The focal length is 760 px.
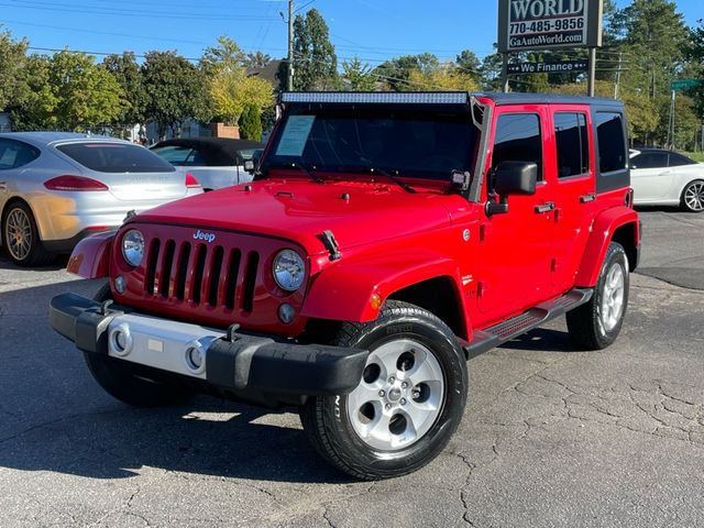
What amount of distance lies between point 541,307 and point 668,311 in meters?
2.93

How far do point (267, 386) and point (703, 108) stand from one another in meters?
28.3

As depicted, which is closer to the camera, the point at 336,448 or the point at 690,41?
the point at 336,448

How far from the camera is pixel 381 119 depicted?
4723 millimetres

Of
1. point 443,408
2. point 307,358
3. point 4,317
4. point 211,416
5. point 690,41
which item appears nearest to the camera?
point 307,358

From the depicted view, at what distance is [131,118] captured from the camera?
5338 cm

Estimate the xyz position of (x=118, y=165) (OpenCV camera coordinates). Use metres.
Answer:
(-2.69, -1.13, 8.73)

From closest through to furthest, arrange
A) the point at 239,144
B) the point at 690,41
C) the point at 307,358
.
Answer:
the point at 307,358, the point at 239,144, the point at 690,41

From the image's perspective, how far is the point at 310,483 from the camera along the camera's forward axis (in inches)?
143

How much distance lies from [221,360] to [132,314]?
0.79 metres

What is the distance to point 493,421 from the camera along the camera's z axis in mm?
4430

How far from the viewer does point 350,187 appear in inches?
176

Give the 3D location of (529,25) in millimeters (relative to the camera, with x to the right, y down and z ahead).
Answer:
(4976, -6671, 21234)

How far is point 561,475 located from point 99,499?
220cm

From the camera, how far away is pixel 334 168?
474cm

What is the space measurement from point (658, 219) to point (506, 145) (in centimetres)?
1142

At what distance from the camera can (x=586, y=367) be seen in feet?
18.1

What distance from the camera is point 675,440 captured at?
13.8ft

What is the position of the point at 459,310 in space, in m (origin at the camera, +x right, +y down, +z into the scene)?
(0.56, 0.25, 3.99)

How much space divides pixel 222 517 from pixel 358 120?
257 cm

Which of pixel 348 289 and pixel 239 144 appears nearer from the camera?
pixel 348 289

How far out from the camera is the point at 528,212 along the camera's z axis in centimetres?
474

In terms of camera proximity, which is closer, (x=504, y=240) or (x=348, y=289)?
(x=348, y=289)
